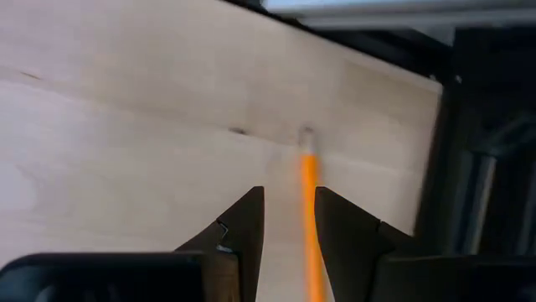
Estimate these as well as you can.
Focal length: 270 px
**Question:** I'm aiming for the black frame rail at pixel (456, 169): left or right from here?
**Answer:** right

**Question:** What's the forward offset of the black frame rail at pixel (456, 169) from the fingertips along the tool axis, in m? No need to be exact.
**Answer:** 0.04 m

